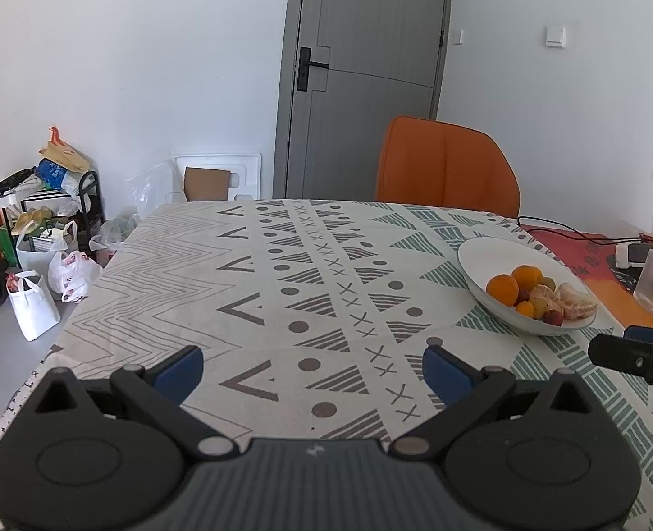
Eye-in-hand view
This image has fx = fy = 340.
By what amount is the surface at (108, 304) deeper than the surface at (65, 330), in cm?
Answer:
By about 4.3 cm.
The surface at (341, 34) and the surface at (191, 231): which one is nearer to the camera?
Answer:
That would be the surface at (191, 231).
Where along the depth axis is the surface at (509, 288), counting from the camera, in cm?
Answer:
It's 33.7 cm away.
